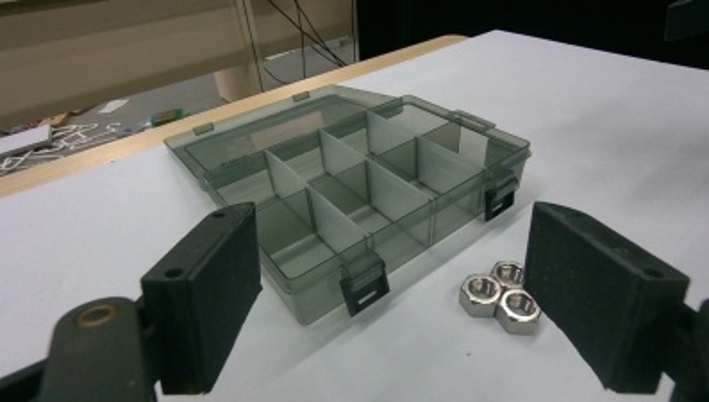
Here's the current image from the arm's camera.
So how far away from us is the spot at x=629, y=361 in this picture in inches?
Approximately 2.7 in.
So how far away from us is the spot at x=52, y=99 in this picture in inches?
Approximately 52.9 in.
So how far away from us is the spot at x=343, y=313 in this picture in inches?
Approximately 8.7 in.
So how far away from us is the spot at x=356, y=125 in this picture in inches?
Approximately 13.1 in.
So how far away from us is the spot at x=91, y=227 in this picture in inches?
Approximately 11.8 in.
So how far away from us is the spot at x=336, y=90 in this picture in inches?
Approximately 17.8 in.
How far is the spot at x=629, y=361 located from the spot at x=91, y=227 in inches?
Approximately 13.4 in.
